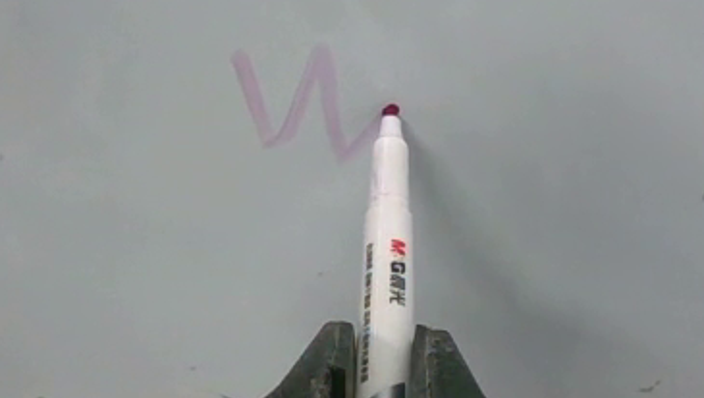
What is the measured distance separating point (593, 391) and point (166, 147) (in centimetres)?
15.5

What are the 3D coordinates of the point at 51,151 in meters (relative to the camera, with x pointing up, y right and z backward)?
(0.010, -0.067, -0.194)

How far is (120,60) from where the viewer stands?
0.180m

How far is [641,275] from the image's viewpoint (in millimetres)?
228

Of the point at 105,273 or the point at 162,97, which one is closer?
the point at 162,97

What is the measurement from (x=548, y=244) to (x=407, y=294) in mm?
85

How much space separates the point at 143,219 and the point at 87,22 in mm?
52

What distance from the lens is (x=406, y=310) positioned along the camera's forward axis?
0.469 feet

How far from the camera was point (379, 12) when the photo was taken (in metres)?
0.175

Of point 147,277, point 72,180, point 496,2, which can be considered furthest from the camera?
point 147,277

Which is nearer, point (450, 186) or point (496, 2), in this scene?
point (496, 2)

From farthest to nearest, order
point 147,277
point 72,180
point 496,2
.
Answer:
point 147,277
point 72,180
point 496,2

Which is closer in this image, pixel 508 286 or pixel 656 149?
pixel 656 149

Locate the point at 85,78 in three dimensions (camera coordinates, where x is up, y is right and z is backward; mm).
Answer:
(25, -55, -182)

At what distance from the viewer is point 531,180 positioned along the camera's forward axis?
20.5cm

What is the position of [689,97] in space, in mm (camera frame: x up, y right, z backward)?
(24, 79, -190)

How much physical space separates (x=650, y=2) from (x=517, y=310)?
96 mm

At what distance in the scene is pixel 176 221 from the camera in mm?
209

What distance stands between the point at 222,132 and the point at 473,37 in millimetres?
60

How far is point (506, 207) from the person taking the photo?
8.29 inches

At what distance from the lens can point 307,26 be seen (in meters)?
0.176

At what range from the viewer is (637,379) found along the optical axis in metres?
0.260

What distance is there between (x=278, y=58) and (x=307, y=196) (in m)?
0.038
